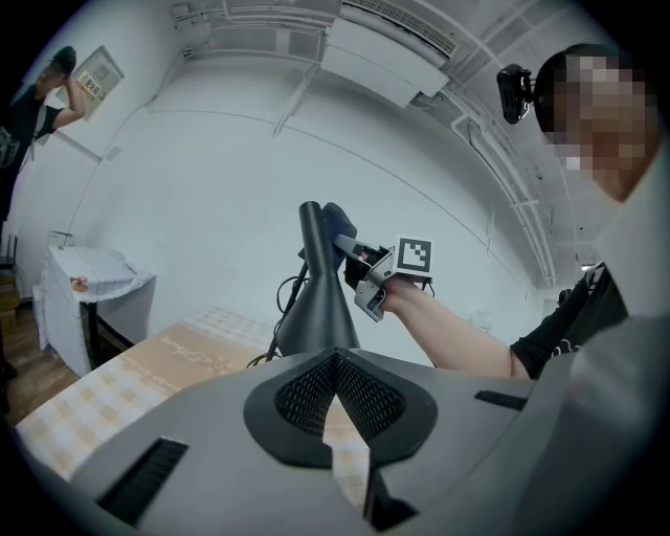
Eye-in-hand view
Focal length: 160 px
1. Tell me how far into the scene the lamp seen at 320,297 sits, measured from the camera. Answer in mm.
That's 219 mm.
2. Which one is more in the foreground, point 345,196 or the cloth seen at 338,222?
It looks like the cloth seen at 338,222 is nearer.
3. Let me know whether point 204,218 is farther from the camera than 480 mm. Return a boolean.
True
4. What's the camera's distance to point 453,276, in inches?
Roughly 53.7 in.
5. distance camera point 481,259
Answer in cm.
151.3 cm.
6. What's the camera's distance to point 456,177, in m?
Approximately 1.437 m.
